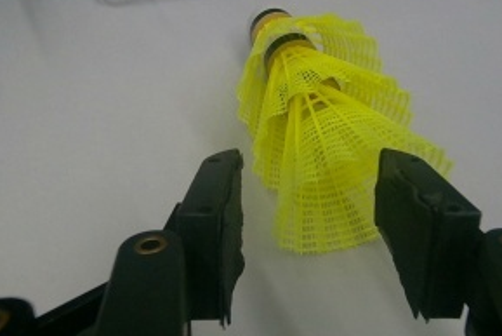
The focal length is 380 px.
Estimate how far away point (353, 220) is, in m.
0.161
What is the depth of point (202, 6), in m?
0.233
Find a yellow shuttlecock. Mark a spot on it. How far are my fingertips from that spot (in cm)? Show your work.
Where the fingertips would meet: pixel (307, 176), depth ≈ 11.2 cm
Yellow shuttlecock: pixel (325, 114), depth ≈ 13.7 cm
Forward = object depth - fingertip depth = 13.7 - 11.2 = 2.5 cm
Right of the fingertips ≈ 0.9 cm
Down from the fingertips ≈ -2.1 cm
Total distance = sqrt(forward^2 + right^2 + down^2) = sqrt(2.5^2 + 0.9^2 + (-2.1)^2) = 3.4 cm
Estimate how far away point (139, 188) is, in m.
0.157
